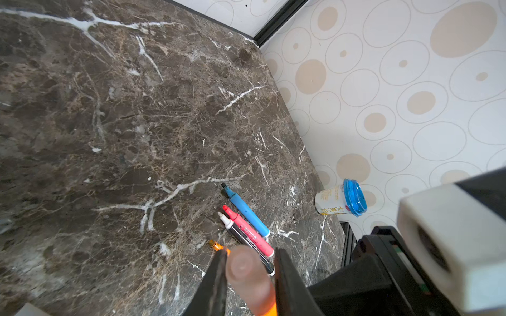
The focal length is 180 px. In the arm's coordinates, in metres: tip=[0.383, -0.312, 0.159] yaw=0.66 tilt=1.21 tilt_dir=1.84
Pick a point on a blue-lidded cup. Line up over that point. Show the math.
Blue-lidded cup: pixel (332, 201)
Spot straight below the gripper: (250, 258)
Offset right in the image: about 0.407 m
Offset up in the image: about 0.159 m
Image right, in the arm's axes = (cos(yaw), sin(yaw)) = (cos(0.66), sin(0.66)) = (0.790, 0.613)
Image up, in the arm's axes = (-sin(yaw), cos(yaw)) = (-0.613, 0.790)
Move = offset right * image right + offset up * image up = 0.407 * (0.790, 0.613) + 0.159 * (-0.613, 0.790) = (0.224, 0.375) m
New position = tip + move = (0.383, -0.312) + (0.224, 0.375) = (0.607, 0.063) m
Length of the move = sqrt(0.224^2 + 0.375^2) = 0.437 m
Already lined up (within 0.02 m)? 0.437 >= 0.02, so no
